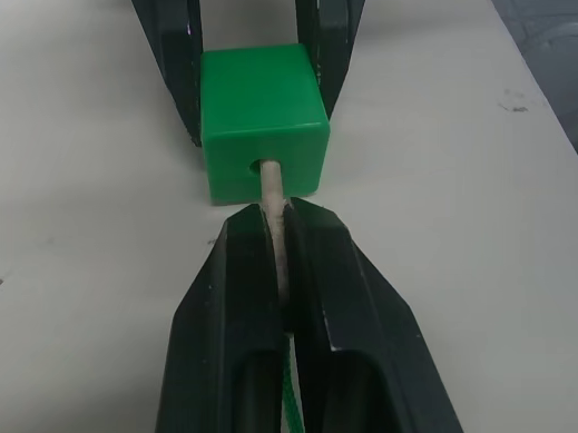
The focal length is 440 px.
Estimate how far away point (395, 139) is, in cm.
12.8
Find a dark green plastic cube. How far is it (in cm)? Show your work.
Position in the image: (261, 122)
Endpoints: (201, 130), (327, 117)
Size in pixels = √((327 − 201)² + (130 − 117)²) = 127 px
True size ≈ 2.9 cm
Distance = focal length × true size / size in pixels = 440 × 2.9 / 127 = 10.0 cm
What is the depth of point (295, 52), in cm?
11.5
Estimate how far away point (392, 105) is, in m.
0.134
